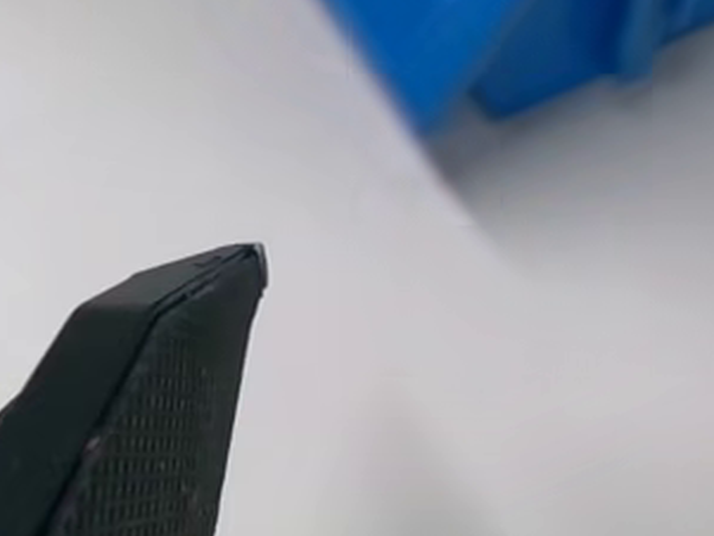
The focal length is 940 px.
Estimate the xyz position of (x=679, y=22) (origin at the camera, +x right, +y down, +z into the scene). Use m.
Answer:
(0.074, -0.057, 0.205)

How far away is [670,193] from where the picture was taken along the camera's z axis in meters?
0.21

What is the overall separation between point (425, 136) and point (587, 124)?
0.129 ft

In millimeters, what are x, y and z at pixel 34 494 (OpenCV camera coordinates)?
(-20, 14, 64)

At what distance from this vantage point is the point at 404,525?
0.542 feet

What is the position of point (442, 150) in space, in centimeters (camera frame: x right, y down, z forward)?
(2.1, -2.8, 22.2)

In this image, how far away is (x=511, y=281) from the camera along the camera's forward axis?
201 millimetres

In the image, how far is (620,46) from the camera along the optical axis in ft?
0.67

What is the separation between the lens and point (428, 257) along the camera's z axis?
207 millimetres

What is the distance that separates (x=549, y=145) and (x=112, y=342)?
0.524ft

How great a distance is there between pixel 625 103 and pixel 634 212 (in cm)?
3.2

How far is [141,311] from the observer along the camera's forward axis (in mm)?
80

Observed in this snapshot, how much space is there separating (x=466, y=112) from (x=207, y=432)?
6.03 inches

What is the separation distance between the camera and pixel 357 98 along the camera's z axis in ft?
0.76

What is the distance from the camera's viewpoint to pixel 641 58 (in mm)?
210

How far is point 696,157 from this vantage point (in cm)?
21.1

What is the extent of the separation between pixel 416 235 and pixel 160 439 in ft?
0.46
